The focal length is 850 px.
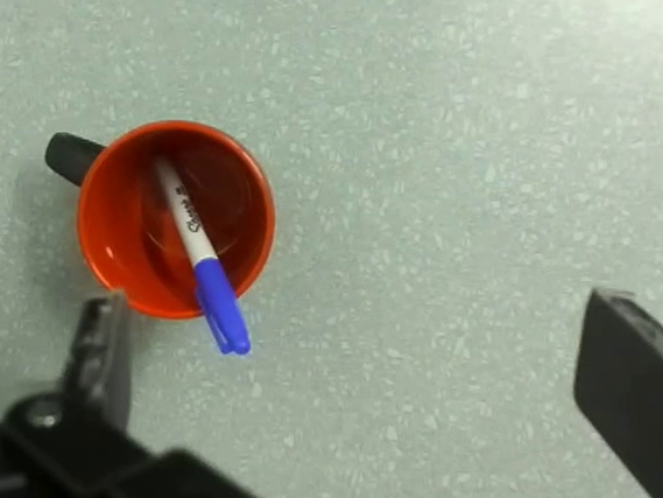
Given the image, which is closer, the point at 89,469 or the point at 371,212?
the point at 89,469

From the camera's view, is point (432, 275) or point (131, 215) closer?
point (131, 215)

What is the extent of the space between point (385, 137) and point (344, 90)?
1.27 inches

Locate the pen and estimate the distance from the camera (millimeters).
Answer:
(198, 245), 384 millimeters

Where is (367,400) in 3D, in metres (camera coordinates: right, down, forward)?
(0.018, 0.082, 0.474)

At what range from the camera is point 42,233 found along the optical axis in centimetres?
45.6

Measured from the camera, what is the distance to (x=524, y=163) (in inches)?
18.01

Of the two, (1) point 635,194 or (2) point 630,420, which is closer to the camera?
(2) point 630,420

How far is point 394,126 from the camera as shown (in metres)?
0.45

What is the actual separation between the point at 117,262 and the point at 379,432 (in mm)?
176

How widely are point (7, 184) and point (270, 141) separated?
14.8 centimetres

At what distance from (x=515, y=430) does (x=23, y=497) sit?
1.309 ft

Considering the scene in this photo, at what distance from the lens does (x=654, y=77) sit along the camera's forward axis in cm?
45.3

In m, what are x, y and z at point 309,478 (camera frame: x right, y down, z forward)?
(-0.013, 0.126, 0.480)

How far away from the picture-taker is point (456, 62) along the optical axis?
449 mm

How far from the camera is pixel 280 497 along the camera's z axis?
0.48m

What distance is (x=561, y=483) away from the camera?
483 mm

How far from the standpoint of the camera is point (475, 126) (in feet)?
1.49
